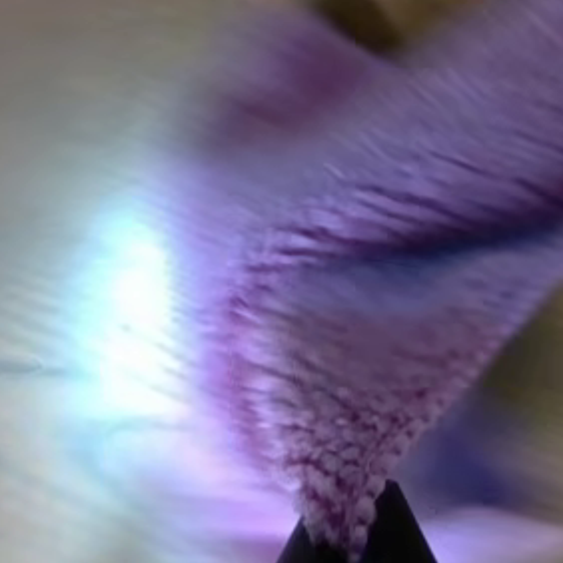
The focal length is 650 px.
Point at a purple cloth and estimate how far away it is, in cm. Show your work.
Pixel: (410, 188)
Endpoints: (226, 55), (529, 315)
Span in the image = √((529 - 226)² + (315 - 55)²) = 399 px
Real span ≈ 16.2 cm
Distance = focal length · real span / span in the image = 650 · 16.2 / 399 = 26.4 cm
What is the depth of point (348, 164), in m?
0.26
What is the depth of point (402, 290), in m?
0.28
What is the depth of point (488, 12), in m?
0.24
